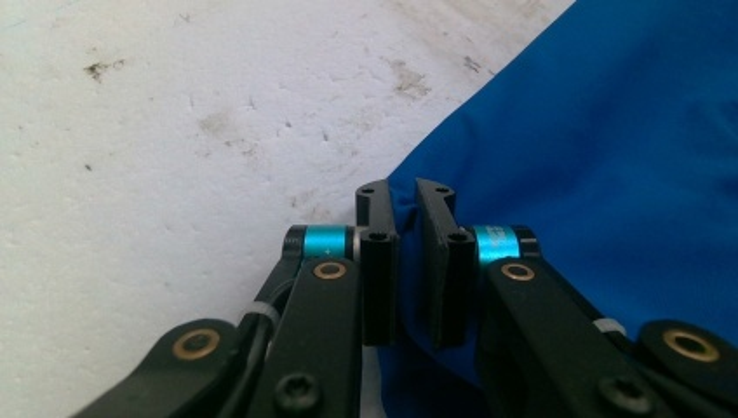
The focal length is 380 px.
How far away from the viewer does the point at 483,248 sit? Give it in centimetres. 8.3 centimetres.
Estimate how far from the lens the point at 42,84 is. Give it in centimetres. 13.2 centimetres.
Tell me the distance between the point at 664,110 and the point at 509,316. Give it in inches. 5.8 inches.
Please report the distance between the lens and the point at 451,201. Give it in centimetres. 9.8 centimetres.
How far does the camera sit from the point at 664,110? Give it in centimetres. 15.6 centimetres.
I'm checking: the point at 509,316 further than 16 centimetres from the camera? No.
